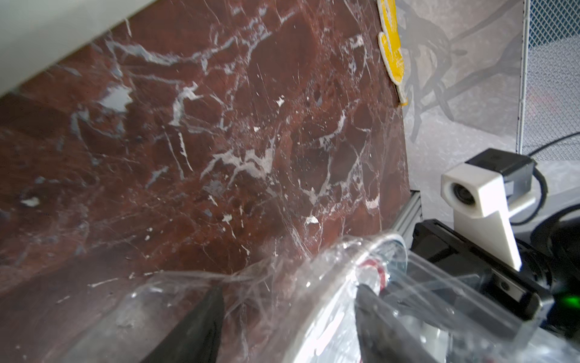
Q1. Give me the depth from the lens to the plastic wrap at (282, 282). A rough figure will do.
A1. Its depth is about 26 centimeters.

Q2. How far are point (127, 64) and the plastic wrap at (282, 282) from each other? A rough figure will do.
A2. 26 centimeters

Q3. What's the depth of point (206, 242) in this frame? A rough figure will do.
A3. Roughly 19 centimeters.

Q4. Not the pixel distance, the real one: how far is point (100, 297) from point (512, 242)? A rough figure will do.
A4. Around 31 centimeters.

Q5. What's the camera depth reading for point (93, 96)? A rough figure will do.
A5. Its depth is about 14 centimeters.

